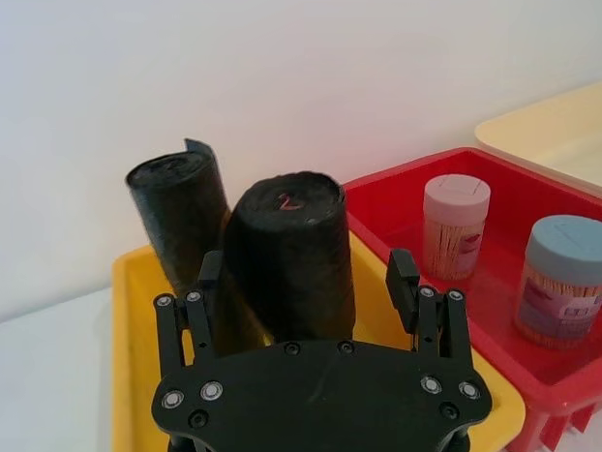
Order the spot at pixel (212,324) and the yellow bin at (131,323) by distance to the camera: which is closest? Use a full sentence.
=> Comparing the spot at pixel (212,324) with the yellow bin at (131,323), the nearer to the camera is the spot at pixel (212,324).
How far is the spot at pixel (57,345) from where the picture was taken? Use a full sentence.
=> The distance between the lens and the spot at pixel (57,345) is 30.9 centimeters.
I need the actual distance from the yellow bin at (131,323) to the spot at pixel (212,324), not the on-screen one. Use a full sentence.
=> The distance separating the yellow bin at (131,323) and the spot at pixel (212,324) is roughly 13.0 centimeters.
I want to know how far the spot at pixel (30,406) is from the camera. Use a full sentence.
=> The depth of the spot at pixel (30,406) is 26.5 centimeters.
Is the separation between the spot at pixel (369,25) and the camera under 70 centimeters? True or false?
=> True
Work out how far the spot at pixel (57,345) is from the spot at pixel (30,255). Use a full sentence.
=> The actual distance between the spot at pixel (57,345) and the spot at pixel (30,255) is close to 8.2 centimeters.
